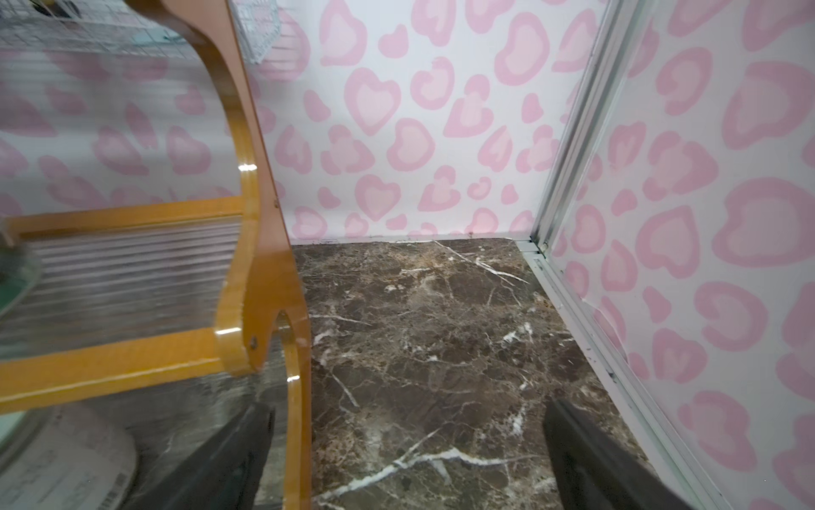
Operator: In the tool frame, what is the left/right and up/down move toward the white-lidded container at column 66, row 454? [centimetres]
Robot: 19.8 centimetres left, 8.2 centimetres down.
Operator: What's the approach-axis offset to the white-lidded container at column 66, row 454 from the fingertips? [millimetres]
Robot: ~36 millimetres.
